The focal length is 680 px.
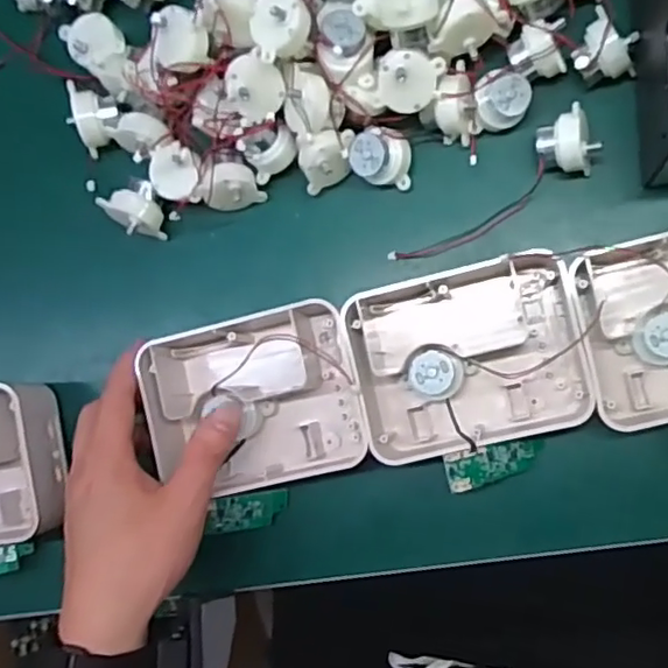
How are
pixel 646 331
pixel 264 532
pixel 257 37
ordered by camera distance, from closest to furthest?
pixel 646 331
pixel 257 37
pixel 264 532

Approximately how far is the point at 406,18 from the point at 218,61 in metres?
0.117

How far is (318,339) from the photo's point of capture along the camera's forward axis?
429 millimetres

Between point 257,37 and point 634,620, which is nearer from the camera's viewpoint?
point 257,37

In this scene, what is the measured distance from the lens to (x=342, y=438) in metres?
0.423

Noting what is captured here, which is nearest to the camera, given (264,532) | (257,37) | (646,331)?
(646,331)

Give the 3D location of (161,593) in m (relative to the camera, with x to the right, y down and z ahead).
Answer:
(-0.088, 0.136, 0.359)

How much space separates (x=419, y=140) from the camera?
41.3cm

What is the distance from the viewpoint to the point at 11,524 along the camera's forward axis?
0.462m

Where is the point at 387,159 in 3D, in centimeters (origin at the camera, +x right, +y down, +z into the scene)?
(3.3, -10.1, 40.4)

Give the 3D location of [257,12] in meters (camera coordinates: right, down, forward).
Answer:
(-0.039, -0.172, 0.387)

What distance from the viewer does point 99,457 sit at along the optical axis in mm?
381

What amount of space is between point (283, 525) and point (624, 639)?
252 millimetres

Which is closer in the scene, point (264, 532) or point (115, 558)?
point (115, 558)

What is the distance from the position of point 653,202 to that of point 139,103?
320 mm

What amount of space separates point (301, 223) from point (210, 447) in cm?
15.5

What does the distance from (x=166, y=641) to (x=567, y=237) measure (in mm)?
320

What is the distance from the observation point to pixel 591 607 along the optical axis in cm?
45.7

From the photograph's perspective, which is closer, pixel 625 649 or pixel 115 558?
pixel 115 558

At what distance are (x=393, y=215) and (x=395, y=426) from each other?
0.131 m

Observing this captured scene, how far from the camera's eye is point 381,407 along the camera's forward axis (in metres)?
0.416

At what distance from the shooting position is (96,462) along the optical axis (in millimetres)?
382

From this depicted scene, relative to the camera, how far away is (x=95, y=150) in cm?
46.5
